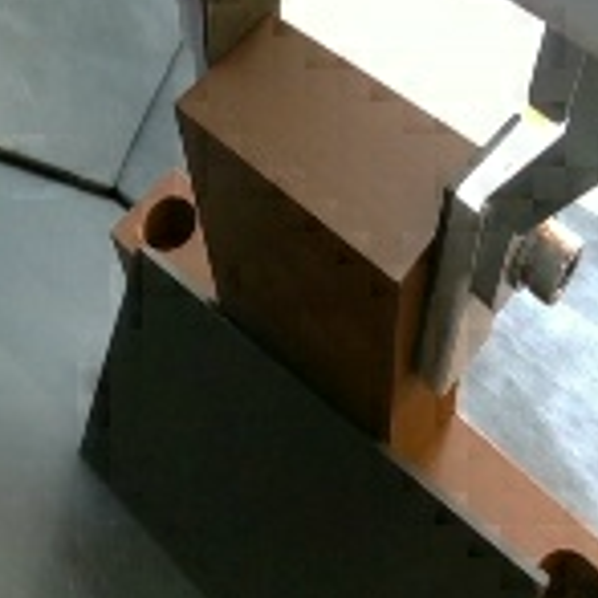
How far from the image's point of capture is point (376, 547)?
0.434 feet

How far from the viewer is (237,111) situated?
13.0cm

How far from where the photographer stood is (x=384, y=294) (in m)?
0.111

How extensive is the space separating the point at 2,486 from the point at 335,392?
0.272 feet

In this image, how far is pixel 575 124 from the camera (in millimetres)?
88

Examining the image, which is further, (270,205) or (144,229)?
(144,229)

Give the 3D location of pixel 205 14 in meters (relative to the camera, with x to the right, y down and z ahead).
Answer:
(-0.019, -0.043, 0.132)

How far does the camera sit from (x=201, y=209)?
0.144m

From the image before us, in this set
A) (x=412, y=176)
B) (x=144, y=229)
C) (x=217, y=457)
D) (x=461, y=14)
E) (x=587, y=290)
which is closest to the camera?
(x=412, y=176)

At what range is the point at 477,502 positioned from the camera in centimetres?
16.3

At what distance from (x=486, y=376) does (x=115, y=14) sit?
38.0 centimetres

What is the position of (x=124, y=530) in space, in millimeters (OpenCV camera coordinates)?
(-45, 45, 161)

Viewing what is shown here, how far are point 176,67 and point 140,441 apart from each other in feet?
1.547

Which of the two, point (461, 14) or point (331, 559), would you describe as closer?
point (331, 559)

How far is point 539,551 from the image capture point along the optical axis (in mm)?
156

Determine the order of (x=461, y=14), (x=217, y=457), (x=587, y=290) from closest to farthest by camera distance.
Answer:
(x=217, y=457)
(x=587, y=290)
(x=461, y=14)

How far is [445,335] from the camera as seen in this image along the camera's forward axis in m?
0.117

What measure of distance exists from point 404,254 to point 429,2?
705mm

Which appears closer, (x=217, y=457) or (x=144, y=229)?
(x=217, y=457)

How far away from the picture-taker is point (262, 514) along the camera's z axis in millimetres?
147

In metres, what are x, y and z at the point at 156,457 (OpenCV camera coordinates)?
(-0.038, 0.032, 0.166)

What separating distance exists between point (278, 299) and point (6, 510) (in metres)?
0.074

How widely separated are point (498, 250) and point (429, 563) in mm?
52
